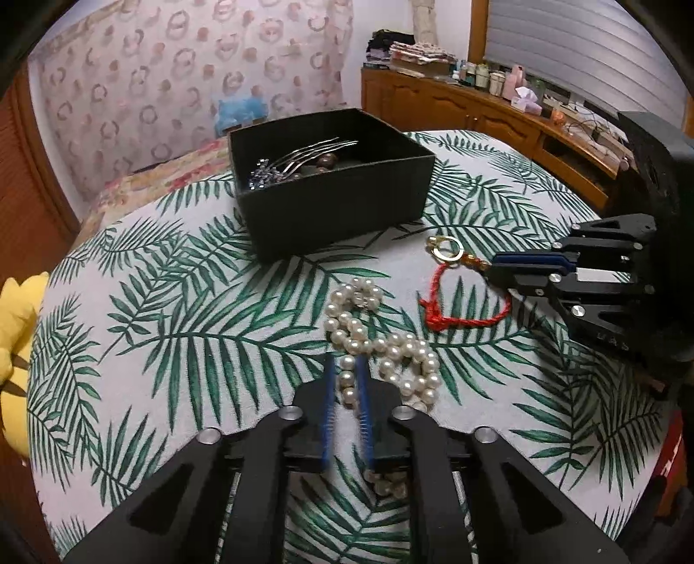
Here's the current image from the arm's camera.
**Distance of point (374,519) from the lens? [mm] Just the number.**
86

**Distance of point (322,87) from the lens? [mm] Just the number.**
1551

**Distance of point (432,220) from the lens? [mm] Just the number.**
198

